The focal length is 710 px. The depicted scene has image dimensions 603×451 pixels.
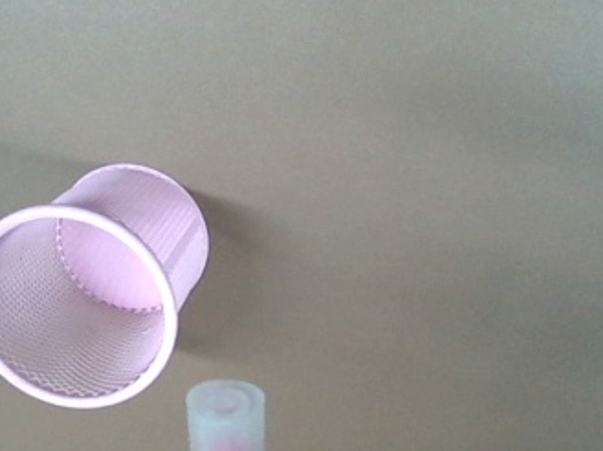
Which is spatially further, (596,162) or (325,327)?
(325,327)

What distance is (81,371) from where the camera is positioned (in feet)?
1.016

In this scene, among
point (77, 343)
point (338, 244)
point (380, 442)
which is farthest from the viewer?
point (380, 442)

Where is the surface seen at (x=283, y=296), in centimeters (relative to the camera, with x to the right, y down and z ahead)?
(-1.0, 3.7, 37.0)

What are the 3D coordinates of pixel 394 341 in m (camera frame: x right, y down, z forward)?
(0.049, 0.062, 0.374)

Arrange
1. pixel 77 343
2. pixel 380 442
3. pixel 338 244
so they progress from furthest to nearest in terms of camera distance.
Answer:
pixel 380 442 → pixel 338 244 → pixel 77 343

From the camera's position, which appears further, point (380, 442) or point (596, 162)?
point (380, 442)

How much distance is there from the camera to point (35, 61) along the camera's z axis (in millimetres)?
344

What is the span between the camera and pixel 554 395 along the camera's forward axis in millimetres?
377

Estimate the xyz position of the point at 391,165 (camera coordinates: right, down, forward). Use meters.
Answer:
(0.043, -0.028, 0.348)

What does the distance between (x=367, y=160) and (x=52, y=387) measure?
0.585ft

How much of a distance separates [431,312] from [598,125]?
11.9 centimetres

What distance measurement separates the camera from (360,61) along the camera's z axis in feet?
1.100

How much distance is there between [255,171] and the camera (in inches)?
13.88

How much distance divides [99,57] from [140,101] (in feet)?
0.090

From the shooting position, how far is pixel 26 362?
0.963ft

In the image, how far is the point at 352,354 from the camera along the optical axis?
0.377 meters

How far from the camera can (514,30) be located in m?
0.327

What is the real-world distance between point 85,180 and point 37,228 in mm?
33

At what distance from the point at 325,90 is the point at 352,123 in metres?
0.020

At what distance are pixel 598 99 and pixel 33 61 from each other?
0.872 feet

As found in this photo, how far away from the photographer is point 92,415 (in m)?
0.399

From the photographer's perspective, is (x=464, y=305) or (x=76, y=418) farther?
(x=76, y=418)
